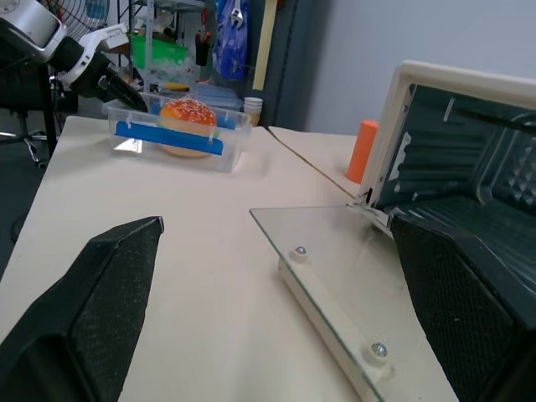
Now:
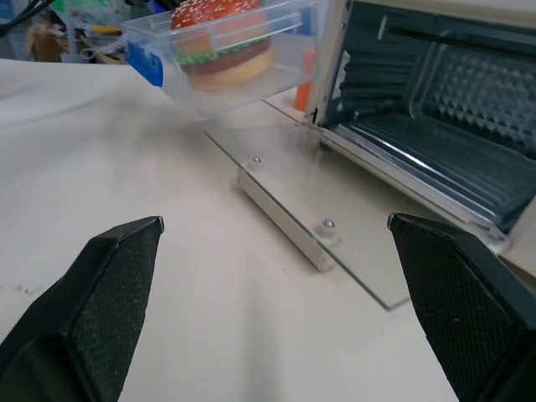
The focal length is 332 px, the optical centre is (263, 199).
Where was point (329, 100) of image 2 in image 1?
[386, 181]
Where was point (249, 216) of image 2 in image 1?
[287, 315]
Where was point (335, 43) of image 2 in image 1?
[395, 125]
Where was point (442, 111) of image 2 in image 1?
[518, 198]
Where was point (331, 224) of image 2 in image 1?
[382, 349]
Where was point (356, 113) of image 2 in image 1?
[415, 195]
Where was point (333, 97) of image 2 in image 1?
[390, 178]
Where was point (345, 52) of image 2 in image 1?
[406, 133]
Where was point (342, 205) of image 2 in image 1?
[395, 310]
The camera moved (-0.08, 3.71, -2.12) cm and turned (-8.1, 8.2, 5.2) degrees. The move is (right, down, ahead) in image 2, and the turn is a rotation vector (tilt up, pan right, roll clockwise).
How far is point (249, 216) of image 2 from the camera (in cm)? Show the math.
Same point in image 1: (287, 315)
Lens distortion: small
With the camera's turn undone = (287, 315) rotated by (8.1, -8.2, -5.2) degrees = (247, 264)
Disparity in y = 264 - 216 = 48 px
Pixels from centre = 264 - 199 = 65 px
Depth = (focal length * move down - pixels from centre * move ahead) / disparity = (332 * 3.71 - 65 * (-2.12)) / 48 = (1231.72 - (-137.8)) / 48 = 1369.52 / 48 = 28.5 cm
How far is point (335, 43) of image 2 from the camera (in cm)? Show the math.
Same point in image 1: (395, 125)
Lens distortion: small
With the camera's turn undone = (395, 125) rotated by (8.1, -8.2, -5.2) degrees = (338, 69)
Disparity in y = 69 - 43 = 26 px
Pixels from centre = 69 - 199 = -130 px
Depth = (focal length * move down - pixels from centre * move ahead) / disparity = (332 * 3.71 - (-130) * (-2.12)) / 26 = (1231.72 - 275.6) / 26 = 956.12 / 26 = 36.8 cm
